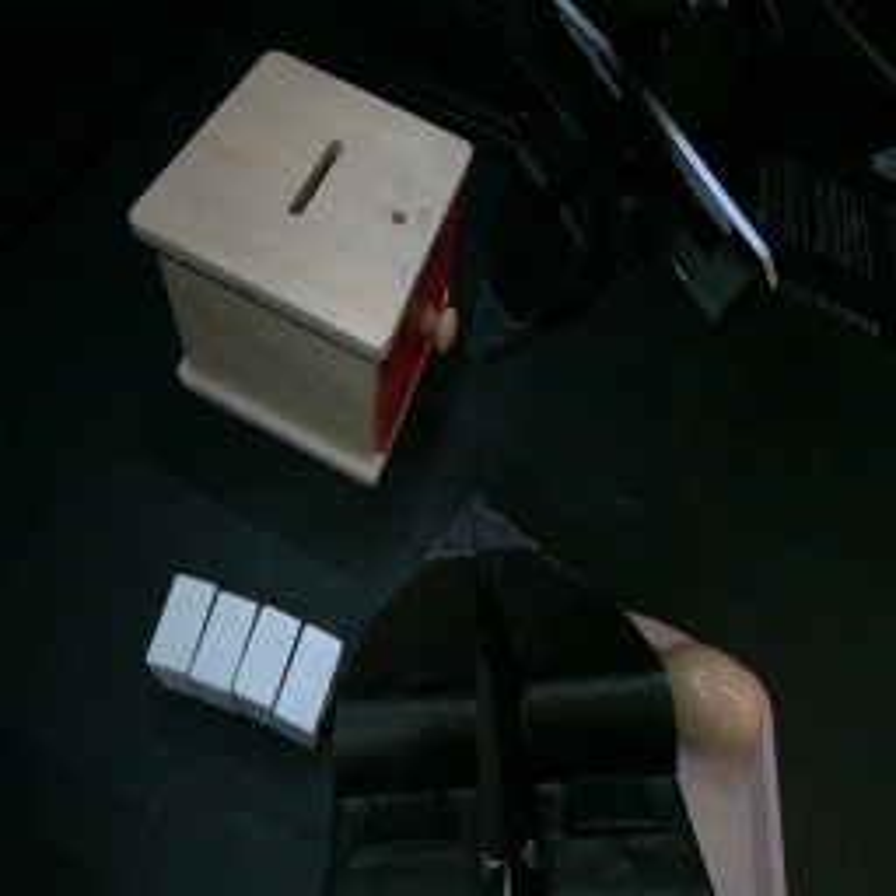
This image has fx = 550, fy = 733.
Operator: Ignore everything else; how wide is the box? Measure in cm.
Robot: 15 cm
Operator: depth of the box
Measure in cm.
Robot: It's about 30 cm away.
